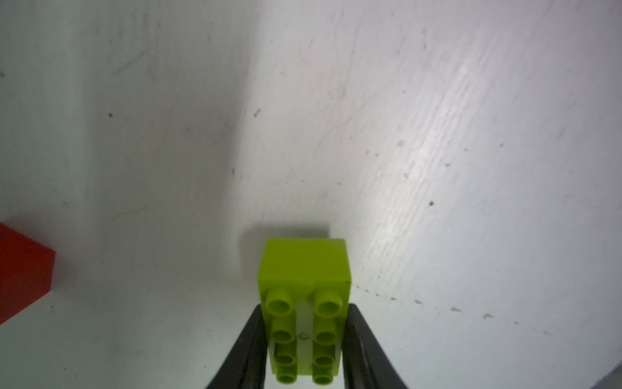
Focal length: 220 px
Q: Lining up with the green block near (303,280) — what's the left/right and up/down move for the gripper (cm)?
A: 0.2 left; 3.0 up
